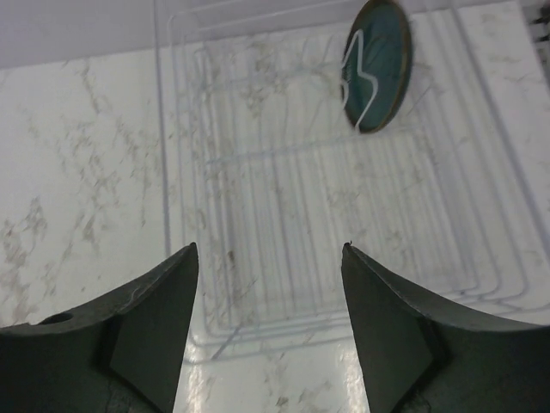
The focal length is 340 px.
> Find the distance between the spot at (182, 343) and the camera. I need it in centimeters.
about 12.3 centimeters
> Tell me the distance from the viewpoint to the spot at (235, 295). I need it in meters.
about 0.383 meters
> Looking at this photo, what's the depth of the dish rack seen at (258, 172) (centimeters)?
about 42.2 centimeters
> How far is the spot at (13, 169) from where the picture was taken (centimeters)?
about 46.2 centimeters
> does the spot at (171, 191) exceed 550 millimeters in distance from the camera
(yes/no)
no
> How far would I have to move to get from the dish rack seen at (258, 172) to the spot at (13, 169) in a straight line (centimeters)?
about 34.5 centimeters
